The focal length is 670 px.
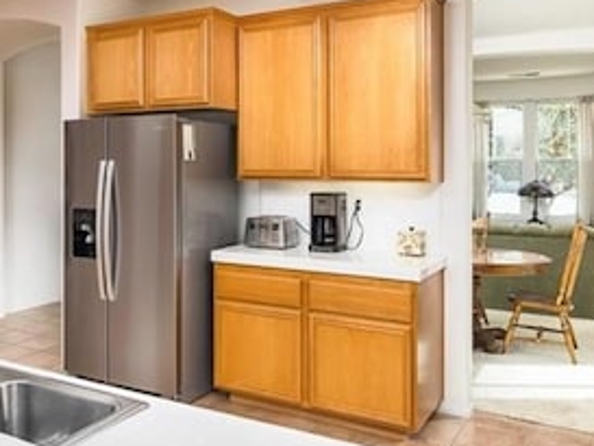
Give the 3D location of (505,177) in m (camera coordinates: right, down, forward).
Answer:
(2.98, -0.72, 10.51)

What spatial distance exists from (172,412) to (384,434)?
2531 mm

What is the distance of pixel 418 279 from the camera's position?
11.5ft

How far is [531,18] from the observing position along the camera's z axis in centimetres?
610

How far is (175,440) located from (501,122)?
394 inches

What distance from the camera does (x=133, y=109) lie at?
4.14m

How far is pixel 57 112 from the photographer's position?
5.96 meters

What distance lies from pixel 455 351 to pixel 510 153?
711 cm

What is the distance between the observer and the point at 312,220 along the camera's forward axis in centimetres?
408

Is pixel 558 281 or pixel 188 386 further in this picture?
pixel 558 281

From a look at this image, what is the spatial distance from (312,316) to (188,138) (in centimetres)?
121

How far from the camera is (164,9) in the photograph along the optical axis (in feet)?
15.1

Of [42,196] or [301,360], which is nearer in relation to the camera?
[301,360]

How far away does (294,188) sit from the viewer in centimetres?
429

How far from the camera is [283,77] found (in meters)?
3.93

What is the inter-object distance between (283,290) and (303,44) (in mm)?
1412

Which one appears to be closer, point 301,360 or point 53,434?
point 53,434

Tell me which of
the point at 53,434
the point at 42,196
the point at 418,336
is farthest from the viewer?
the point at 42,196

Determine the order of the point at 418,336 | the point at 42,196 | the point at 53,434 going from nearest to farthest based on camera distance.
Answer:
the point at 53,434, the point at 418,336, the point at 42,196

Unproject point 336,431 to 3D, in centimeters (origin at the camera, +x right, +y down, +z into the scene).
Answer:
(17, 108, 370)

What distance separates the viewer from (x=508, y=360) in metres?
5.15

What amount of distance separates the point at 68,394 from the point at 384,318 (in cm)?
222

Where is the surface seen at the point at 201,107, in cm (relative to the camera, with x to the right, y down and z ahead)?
(-58, -70, 395)
